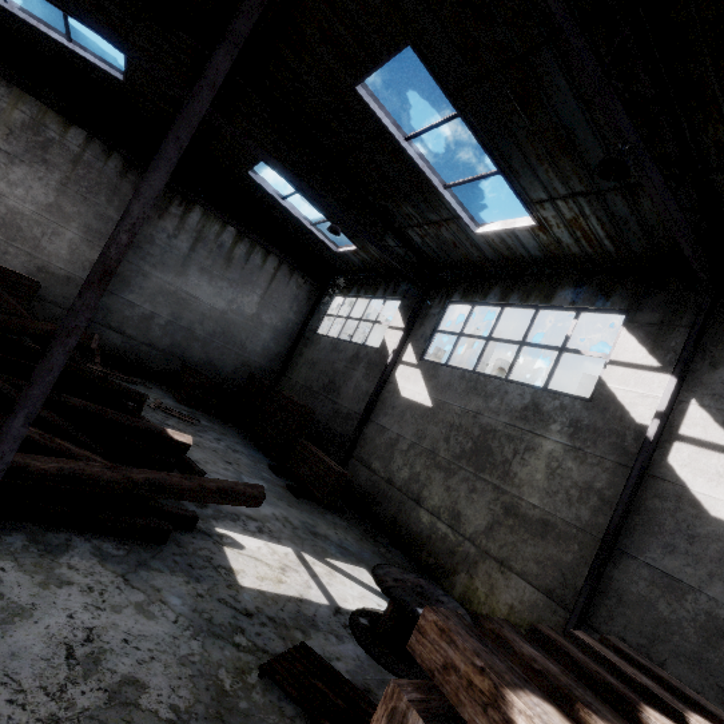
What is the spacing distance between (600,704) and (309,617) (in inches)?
174

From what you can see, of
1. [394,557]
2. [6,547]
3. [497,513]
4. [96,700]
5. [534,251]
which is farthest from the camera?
[534,251]

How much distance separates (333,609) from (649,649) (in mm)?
4641

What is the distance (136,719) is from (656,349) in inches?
353

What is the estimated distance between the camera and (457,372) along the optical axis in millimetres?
11535

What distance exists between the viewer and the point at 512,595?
25.7 ft

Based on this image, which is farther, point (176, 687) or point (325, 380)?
point (325, 380)

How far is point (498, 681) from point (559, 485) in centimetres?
726

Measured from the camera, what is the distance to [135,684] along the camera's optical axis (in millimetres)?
3397

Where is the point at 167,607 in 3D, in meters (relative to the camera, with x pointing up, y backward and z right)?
(-2.57, -4.48, -2.03)

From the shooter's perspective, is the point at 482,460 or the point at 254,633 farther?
the point at 482,460

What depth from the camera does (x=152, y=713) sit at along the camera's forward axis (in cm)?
321

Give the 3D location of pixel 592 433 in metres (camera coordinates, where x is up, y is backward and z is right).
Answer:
(-1.37, -7.99, 4.41)

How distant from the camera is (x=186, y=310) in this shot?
18.2 metres

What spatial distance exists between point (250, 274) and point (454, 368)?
11365 mm

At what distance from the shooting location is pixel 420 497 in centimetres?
1062

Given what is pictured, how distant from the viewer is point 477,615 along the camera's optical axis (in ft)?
26.8

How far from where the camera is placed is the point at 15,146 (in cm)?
1485

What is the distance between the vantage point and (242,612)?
497cm

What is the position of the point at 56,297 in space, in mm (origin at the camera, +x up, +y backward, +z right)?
(2343, -16003, -11093)

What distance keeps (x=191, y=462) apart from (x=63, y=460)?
3.23 m

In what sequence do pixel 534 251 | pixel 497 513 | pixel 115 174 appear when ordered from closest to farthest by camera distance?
pixel 497 513
pixel 534 251
pixel 115 174

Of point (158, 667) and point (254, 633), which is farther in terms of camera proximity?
point (254, 633)
